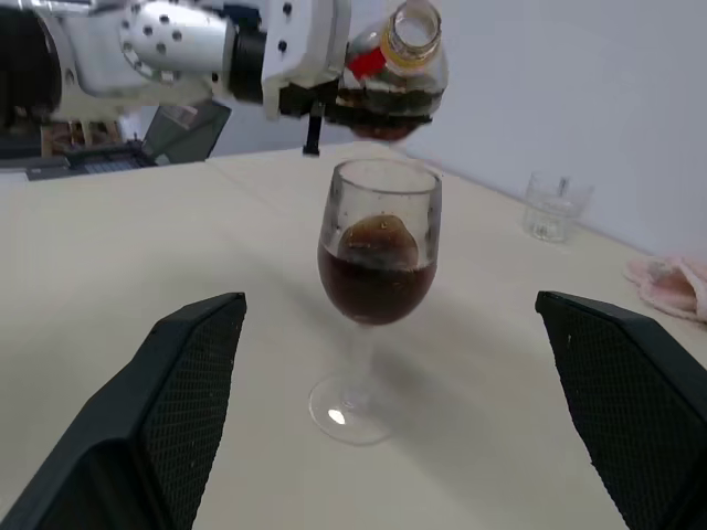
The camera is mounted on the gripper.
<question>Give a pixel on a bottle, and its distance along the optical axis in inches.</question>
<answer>(392, 83), 10.3 in</answer>
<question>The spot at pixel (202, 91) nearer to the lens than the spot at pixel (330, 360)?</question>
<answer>yes</answer>
